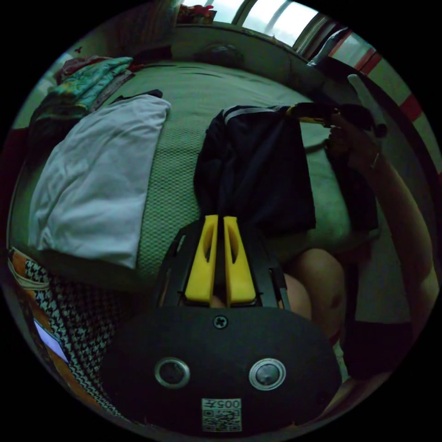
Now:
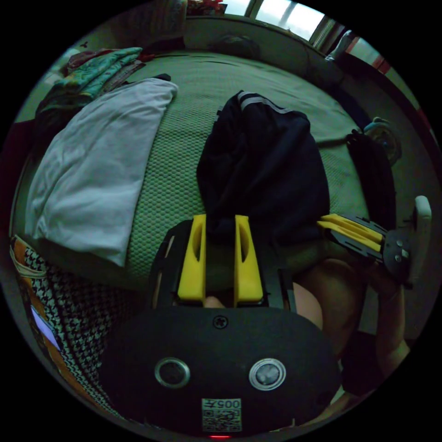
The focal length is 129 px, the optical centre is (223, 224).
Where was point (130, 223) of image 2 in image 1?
[139, 231]
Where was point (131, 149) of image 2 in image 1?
[134, 165]
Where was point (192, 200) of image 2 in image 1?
[191, 208]
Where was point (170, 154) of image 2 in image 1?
[169, 170]
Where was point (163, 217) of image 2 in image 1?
[166, 223]
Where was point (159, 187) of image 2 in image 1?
[161, 198]
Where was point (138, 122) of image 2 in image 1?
[139, 140]
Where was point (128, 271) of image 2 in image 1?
[138, 274]
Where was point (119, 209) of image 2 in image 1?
[128, 218]
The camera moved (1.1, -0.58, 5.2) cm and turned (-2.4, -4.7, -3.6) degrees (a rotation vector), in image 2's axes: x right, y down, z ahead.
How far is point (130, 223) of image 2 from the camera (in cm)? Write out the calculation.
Match in image 1: (139, 231)
Lens distortion: too large to triangulate
Estimated depth ≈ 19.4 cm
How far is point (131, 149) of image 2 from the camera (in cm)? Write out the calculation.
Match in image 1: (134, 165)
Lens distortion: too large to triangulate
Estimated depth ≈ 19.5 cm
